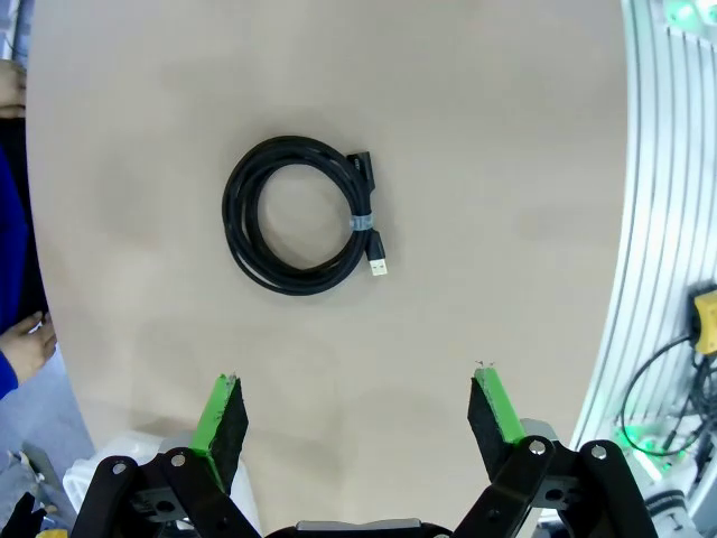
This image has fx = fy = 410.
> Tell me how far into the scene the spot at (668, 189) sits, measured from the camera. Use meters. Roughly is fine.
0.41
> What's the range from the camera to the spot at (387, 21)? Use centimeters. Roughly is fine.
27
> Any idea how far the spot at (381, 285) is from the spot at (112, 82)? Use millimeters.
316
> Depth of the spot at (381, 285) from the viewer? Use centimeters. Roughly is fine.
34
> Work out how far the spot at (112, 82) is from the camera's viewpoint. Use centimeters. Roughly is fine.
30
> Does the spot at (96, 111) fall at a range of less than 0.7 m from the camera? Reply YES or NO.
YES
